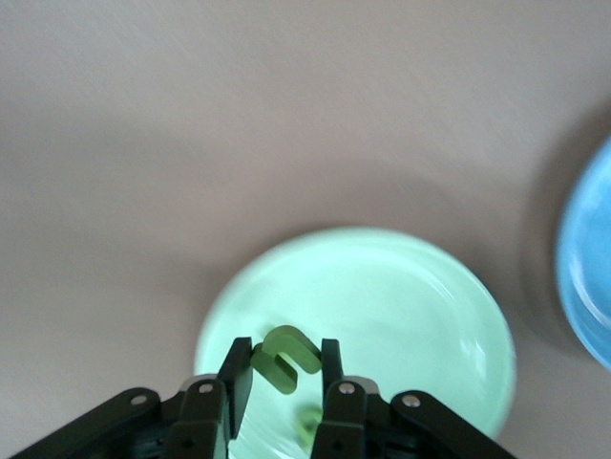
From the viewpoint of this shot, is the green letter near (290, 349) under 30 cm away?
A: No
B: Yes
B: Yes
If you stretched a string from the spot at (194, 236) straight to the green letter near (290, 349), how long would it be?
A: 11.8 cm
B: 25.4 cm
A: 11.8 cm
What's the distance from my viewpoint to the spot at (517, 360)?
A: 40.7 cm
B: 16.5 cm
C: 25.9 cm
C: 25.9 cm
Please tell me the depth of the spot at (551, 204) as seen from the camera.
A: 10.8 cm
B: 5.0 cm
C: 23.4 cm
D: 50.5 cm
C: 23.4 cm
Estimate depth: the spot at (171, 98).
A: 10.7 cm
B: 21.7 cm
B: 21.7 cm
